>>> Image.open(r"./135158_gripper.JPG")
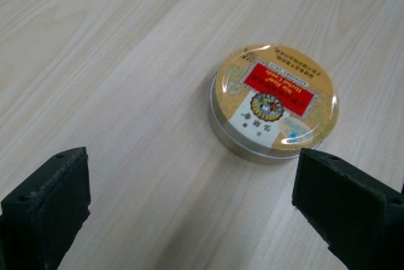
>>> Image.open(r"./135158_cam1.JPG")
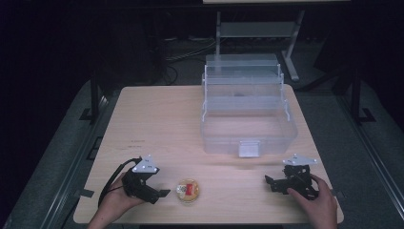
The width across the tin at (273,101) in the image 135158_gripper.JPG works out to 7 centimeters.
